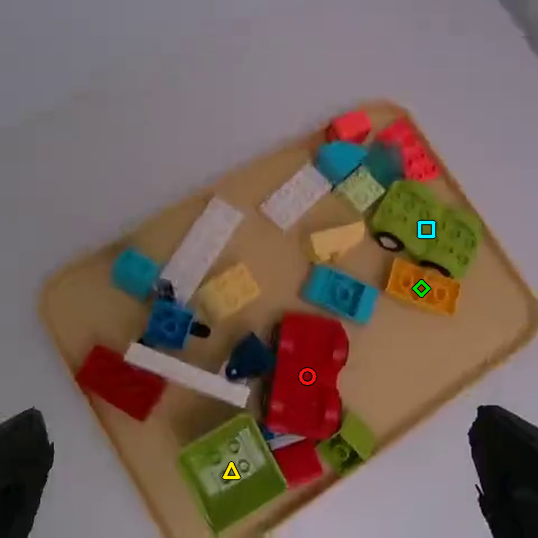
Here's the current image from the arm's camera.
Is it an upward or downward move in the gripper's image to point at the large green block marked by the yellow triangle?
down

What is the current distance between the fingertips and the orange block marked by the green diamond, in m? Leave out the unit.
0.317

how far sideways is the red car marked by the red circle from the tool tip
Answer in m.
right by 0.037

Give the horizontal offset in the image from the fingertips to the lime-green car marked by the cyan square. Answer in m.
right by 0.146

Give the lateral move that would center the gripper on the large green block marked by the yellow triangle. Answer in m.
left by 0.023

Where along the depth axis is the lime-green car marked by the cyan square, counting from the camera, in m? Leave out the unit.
0.385

